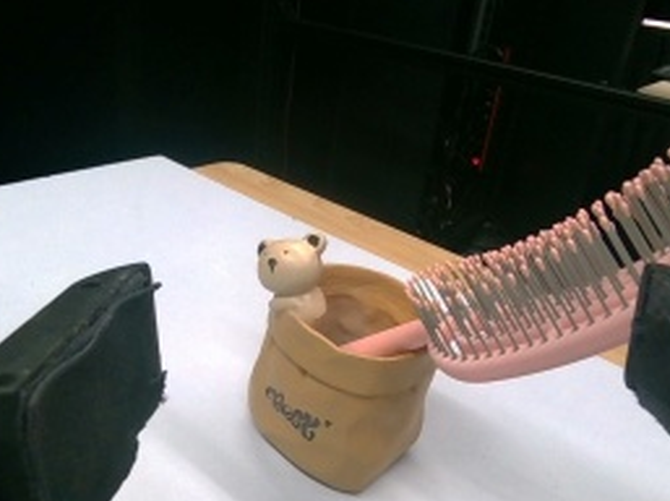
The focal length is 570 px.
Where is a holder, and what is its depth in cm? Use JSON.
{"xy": [342, 392], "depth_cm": 22.8}
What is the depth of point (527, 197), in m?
1.820
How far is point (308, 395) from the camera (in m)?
0.237
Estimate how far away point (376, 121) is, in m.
1.509
